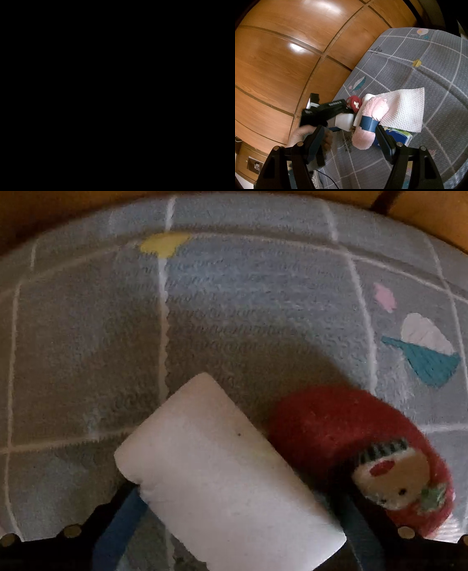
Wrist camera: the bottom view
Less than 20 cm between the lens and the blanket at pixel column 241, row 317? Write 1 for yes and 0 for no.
1
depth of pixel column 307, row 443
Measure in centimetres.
about 9.8 cm
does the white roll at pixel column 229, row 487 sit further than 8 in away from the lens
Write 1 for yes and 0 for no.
0
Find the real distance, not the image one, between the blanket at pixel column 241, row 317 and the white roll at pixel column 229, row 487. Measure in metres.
about 0.080 m
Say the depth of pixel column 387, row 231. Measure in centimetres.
about 14.7 cm
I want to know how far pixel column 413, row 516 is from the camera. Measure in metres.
about 0.074 m
